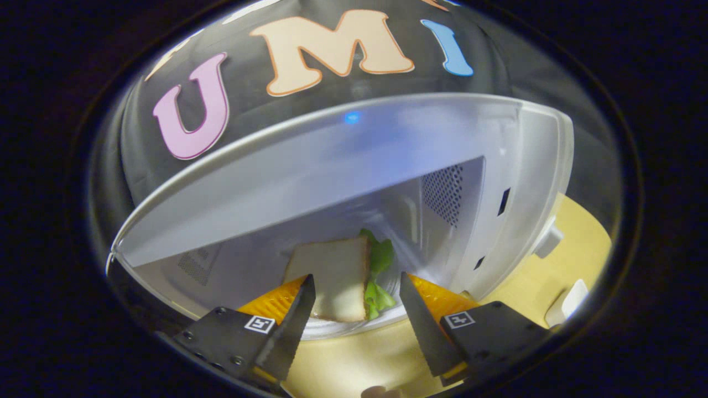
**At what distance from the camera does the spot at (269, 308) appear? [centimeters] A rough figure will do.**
8

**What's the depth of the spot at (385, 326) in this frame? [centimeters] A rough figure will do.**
18

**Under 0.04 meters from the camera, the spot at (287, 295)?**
No.

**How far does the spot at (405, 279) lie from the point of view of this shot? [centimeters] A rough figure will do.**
13

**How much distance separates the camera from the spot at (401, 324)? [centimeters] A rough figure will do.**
17

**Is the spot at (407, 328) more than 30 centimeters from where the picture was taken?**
No.

